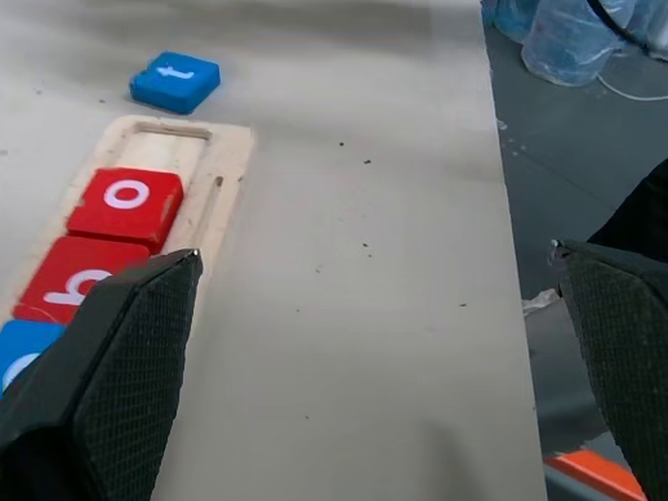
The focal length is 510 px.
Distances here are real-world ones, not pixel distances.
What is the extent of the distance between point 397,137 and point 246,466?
150 mm

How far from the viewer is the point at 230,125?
0.22 metres

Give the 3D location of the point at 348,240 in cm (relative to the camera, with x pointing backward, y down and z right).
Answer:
(-18.3, -0.4, 0.6)

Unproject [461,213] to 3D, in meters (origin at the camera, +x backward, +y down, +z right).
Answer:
(-0.197, -0.015, 0.050)

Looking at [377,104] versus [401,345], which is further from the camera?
[377,104]

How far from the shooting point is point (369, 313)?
0.16 m

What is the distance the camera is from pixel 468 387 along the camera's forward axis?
0.15m

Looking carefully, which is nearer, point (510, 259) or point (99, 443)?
point (99, 443)

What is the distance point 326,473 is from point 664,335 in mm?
90

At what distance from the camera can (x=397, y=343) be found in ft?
0.52

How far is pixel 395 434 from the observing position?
13.9 cm

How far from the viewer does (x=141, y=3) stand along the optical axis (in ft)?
0.92

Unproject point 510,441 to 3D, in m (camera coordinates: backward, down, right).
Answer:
(-0.141, 0.053, 0.049)

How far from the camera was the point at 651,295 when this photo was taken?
0.07m

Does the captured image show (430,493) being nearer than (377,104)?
Yes

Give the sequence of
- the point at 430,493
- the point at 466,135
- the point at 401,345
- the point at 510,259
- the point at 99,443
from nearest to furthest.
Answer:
the point at 99,443
the point at 430,493
the point at 401,345
the point at 510,259
the point at 466,135

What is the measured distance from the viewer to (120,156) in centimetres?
20.2

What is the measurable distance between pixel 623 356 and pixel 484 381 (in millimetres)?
75

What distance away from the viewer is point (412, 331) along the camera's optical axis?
0.527ft

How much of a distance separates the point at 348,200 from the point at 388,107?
0.218ft

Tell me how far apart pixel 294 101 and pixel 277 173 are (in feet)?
0.16

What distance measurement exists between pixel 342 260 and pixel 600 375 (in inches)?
3.98

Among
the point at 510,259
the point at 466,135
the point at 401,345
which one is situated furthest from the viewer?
the point at 466,135
